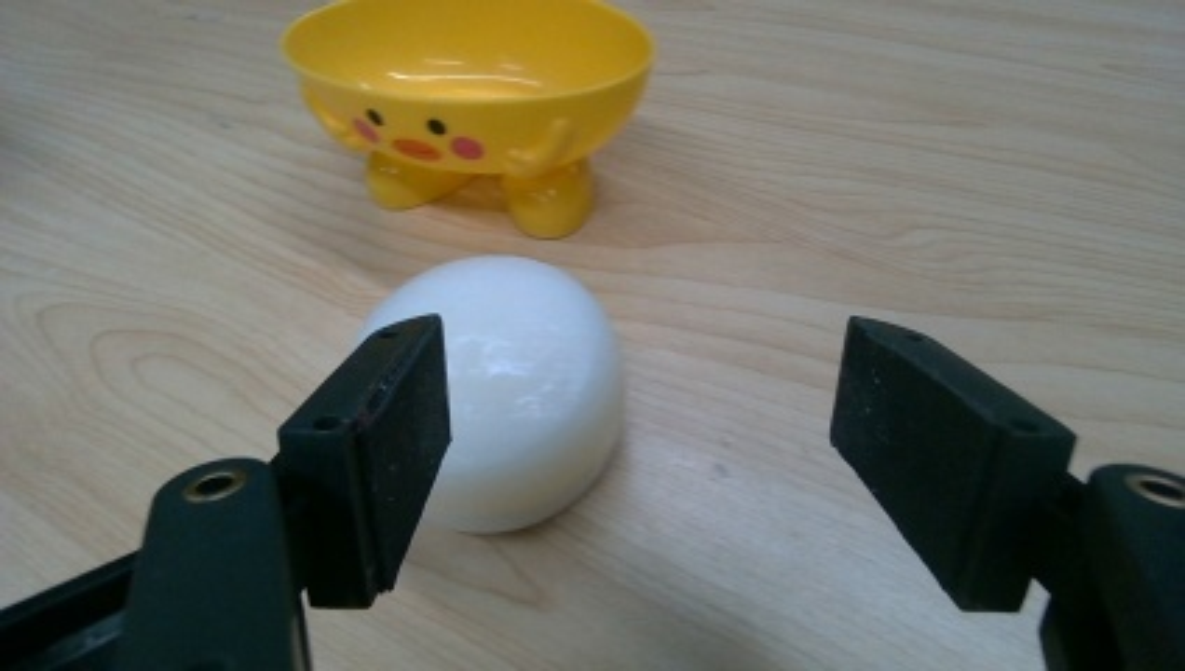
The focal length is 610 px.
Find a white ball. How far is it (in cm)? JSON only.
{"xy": [538, 395], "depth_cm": 12.9}
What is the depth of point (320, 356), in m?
0.186
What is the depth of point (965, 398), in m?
0.070
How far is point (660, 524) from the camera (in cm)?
14.6
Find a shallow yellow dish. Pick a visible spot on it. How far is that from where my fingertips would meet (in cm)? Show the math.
Where the fingertips would meet: pixel (639, 370), depth ≈ 11.2 cm
Shallow yellow dish: pixel (512, 57), depth ≈ 22.6 cm
Forward = object depth − fingertip depth = 22.6 − 11.2 = 11.4 cm
Right of the fingertips ≈ -3.8 cm
Down from the fingertips ≈ -11.0 cm
Total distance = √(forward² + right² + down²) = √(11.4² + (-3.8)² + (-11.0)²) = 16.3 cm
